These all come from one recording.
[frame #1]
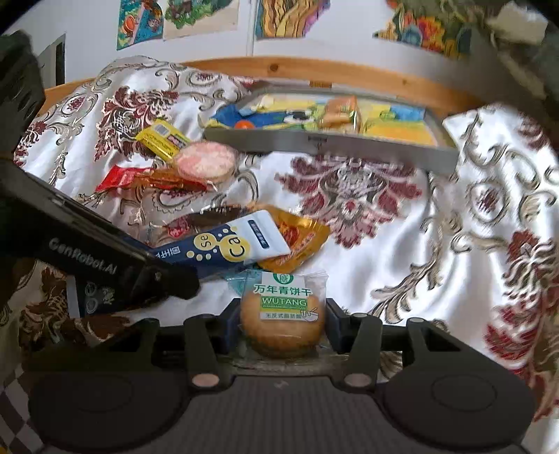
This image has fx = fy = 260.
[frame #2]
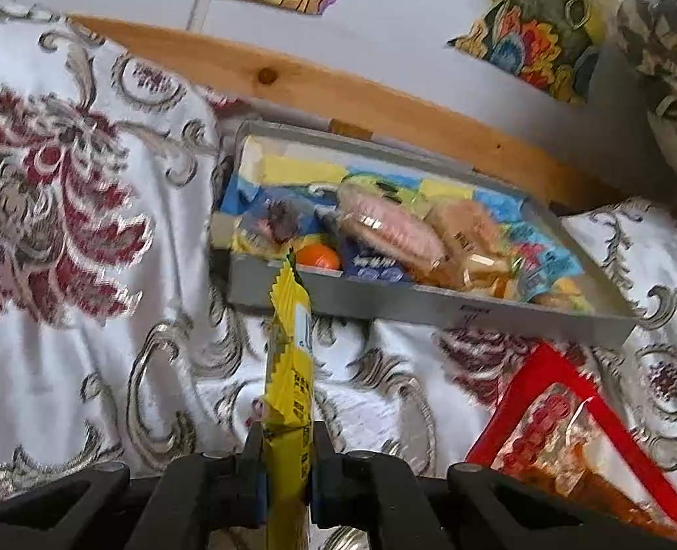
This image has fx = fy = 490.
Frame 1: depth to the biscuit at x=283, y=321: 4.6 in
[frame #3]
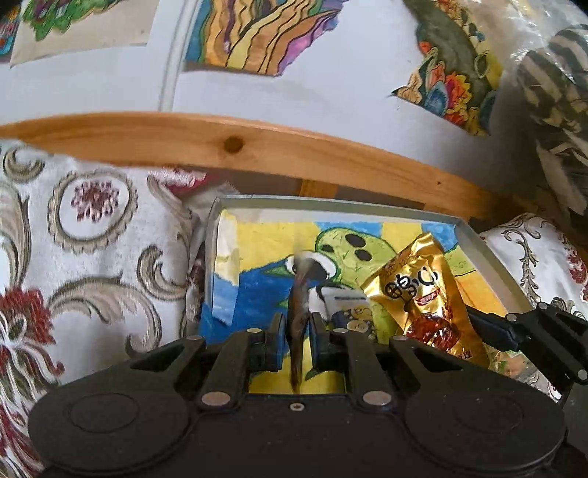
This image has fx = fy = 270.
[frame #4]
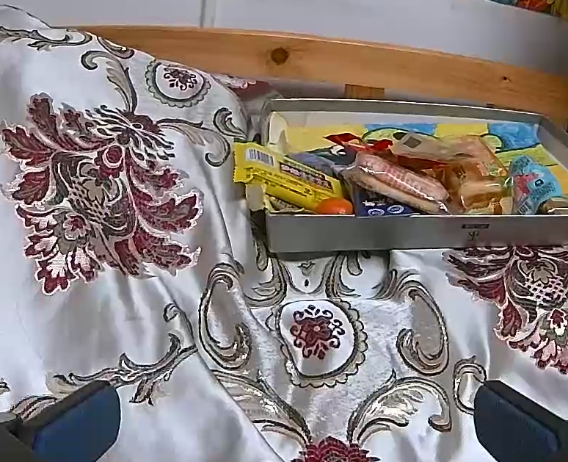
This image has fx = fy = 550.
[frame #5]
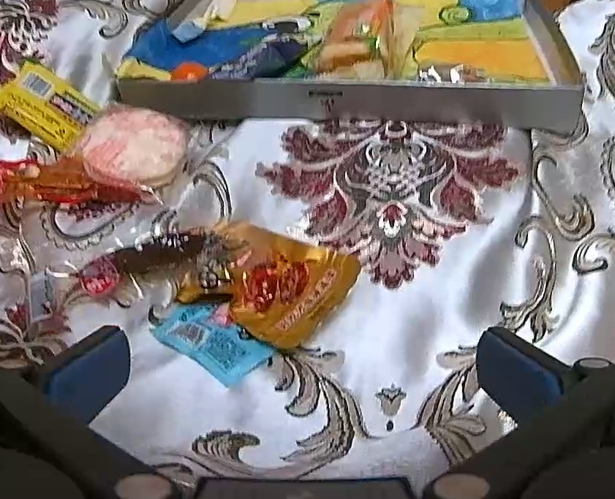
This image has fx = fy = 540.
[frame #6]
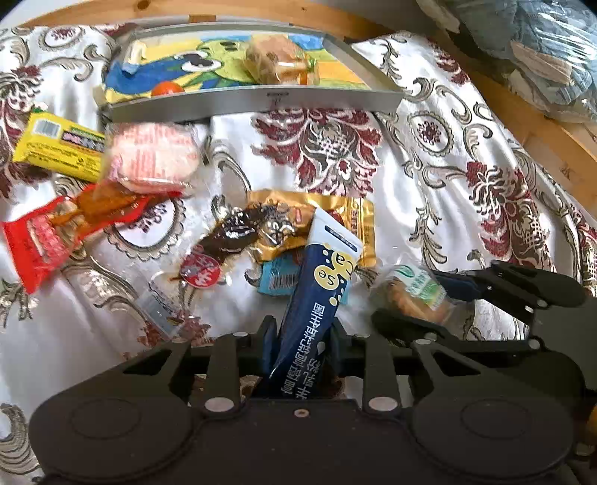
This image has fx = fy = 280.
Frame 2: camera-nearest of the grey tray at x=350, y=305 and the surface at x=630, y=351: the grey tray at x=350, y=305
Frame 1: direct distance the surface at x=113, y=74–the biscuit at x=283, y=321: 21.3 in
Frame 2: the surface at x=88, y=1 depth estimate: 18.1 in
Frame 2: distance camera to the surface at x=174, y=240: 11.1 in
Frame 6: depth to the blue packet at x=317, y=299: 5.6 in
